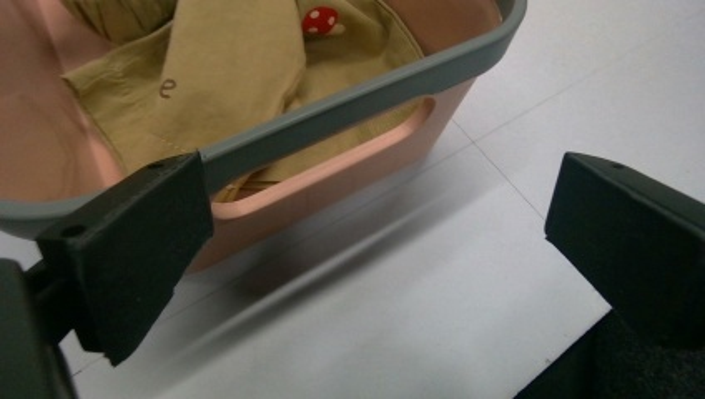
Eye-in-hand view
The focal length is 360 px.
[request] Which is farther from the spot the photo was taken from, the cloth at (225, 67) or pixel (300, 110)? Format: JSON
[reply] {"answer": "cloth at (225, 67)"}
